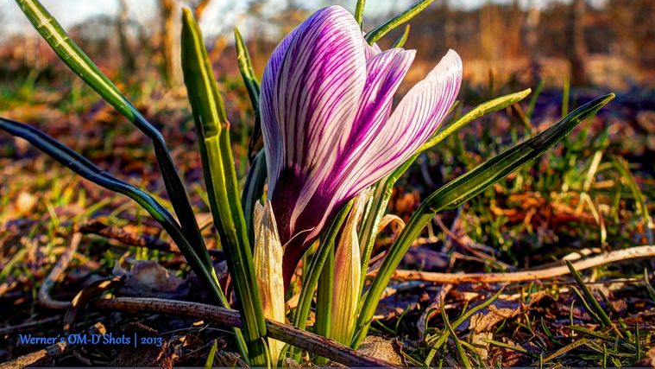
Across, is the purple petal located at (309, 107) bigger than 4.1 cm?
=> No.
How long is the purple petal located at (309, 107) in actual size (cm)?
=> Approximately 4.3 cm.
How long is the purple and white striped petal located at (340, 120) at its longest point (cm)?
=> Approximately 4.6 cm.
If I'm looking through this camera, how far away is the dry stick located at (533, 273) (cm)?
=> Approximately 20.4 cm.
